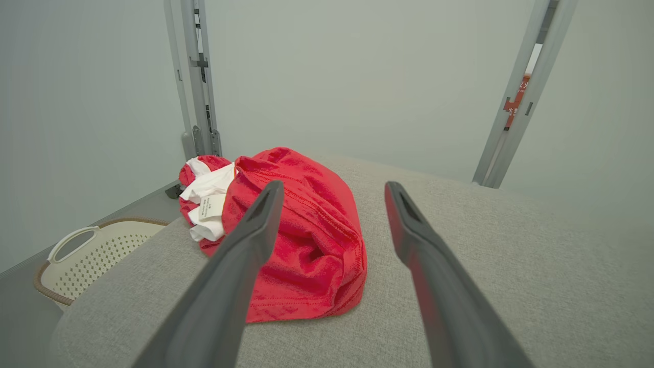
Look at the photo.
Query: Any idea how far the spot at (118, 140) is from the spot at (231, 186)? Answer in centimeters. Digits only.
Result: 67.1
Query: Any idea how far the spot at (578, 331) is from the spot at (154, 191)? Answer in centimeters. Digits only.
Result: 105.6
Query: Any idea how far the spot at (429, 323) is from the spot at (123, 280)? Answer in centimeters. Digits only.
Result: 32.1
